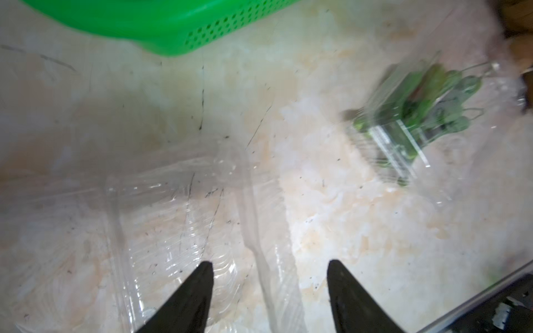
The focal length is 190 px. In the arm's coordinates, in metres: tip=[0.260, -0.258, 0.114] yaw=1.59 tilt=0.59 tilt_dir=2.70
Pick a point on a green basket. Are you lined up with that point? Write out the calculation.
Green basket: at (171, 25)
Spot straight below the gripper: (241, 222)
Error right in the picture: about -0.048 m
Error up in the picture: about 0.112 m
Picture right, in the arm's axes = (cos(yaw), sin(yaw)) = (cos(1.59), sin(1.59)) = (-0.019, 1.000)
Picture up, in the arm's axes = (-sin(yaw), cos(yaw)) = (-1.000, -0.019)
Move = error right * picture right + error up * picture up = -0.048 * (-0.019, 1.000) + 0.112 * (-1.000, -0.019) = (-0.111, -0.050) m
Target = tip + move = (0.260, -0.258) + (-0.111, -0.050) = (0.149, -0.308) m
Distance to move = sqrt((-0.111)^2 + (-0.050)^2) = 0.122 m
Lined up (within 0.02 m)? 0.122 >= 0.02, so no
